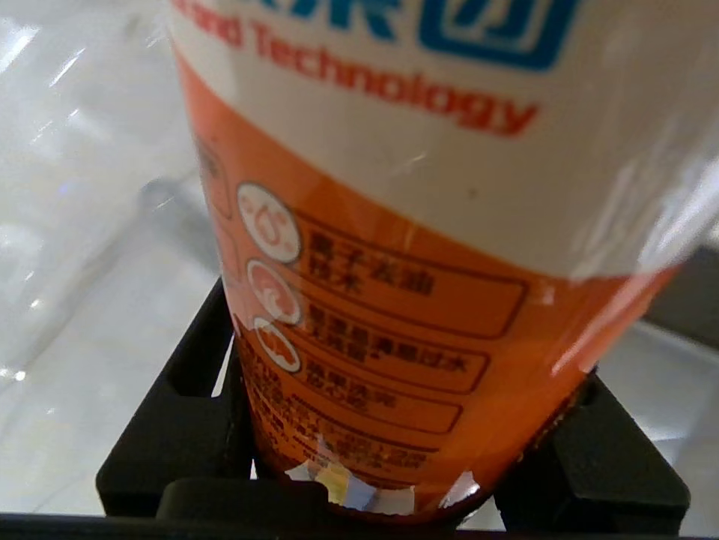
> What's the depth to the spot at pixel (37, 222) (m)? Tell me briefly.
In this image, the depth of the spot at pixel (37, 222) is roughly 0.360 meters.
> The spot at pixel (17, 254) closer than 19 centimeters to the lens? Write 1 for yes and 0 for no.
0
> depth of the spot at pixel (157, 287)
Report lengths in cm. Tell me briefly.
The distance between the lens and the spot at pixel (157, 287) is 43.8 centimeters.
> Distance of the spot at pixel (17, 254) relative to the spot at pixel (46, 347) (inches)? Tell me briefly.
Between the spot at pixel (46, 347) and the spot at pixel (17, 254), the distance is 3.4 inches.
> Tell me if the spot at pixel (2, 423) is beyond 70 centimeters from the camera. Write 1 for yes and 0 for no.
0
